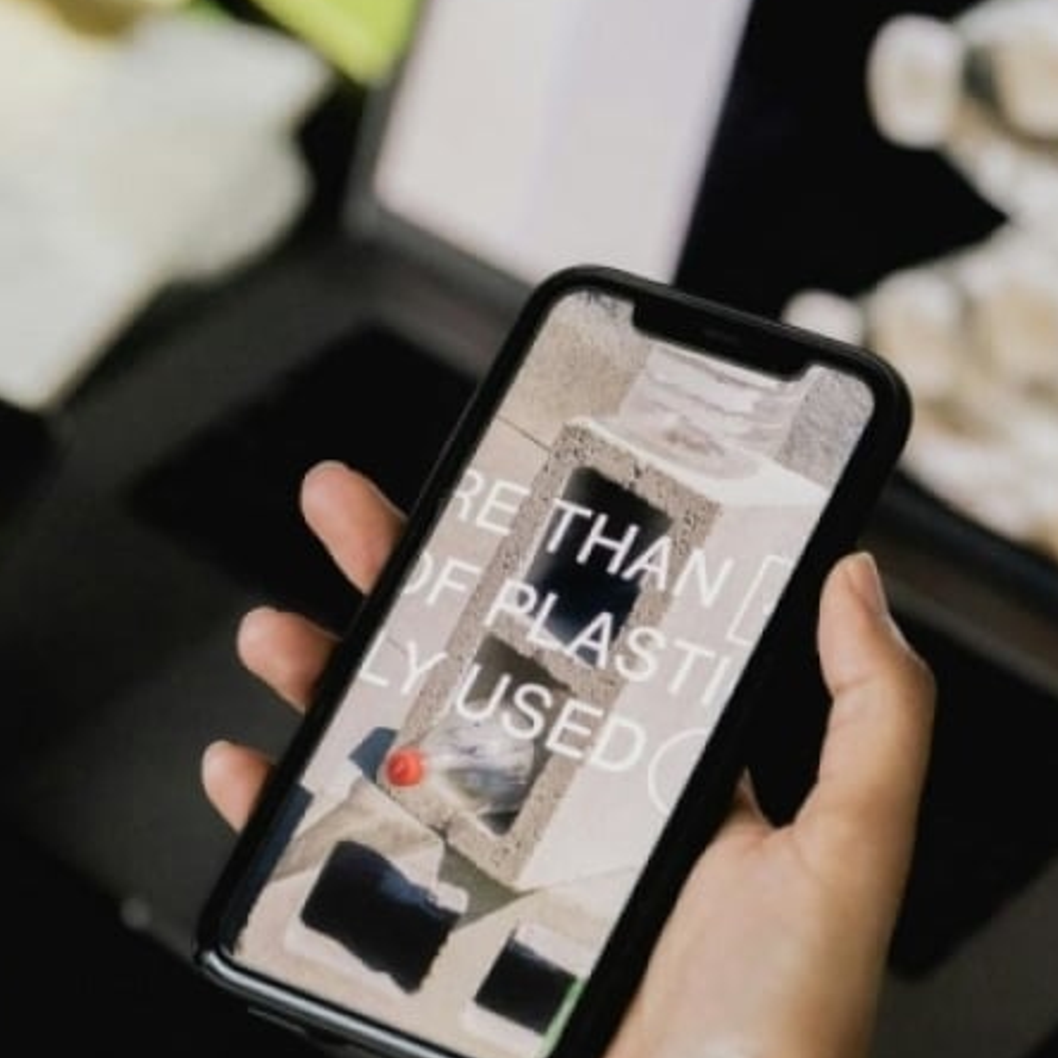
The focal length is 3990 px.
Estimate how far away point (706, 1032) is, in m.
0.749
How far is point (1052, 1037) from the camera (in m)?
0.828
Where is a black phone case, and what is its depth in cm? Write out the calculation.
Pixel: (701, 782)
Edges: (368, 1052), (780, 325)
Size in the image = √((780 − 368)² + (1052 − 325)²) = 836 px
Physical size ≈ 15.8 cm
Distance from the camera = focal length × physical size ÷ size in the image = 3990 × 15.8 ÷ 836 = 75.4 cm
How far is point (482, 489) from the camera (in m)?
0.782
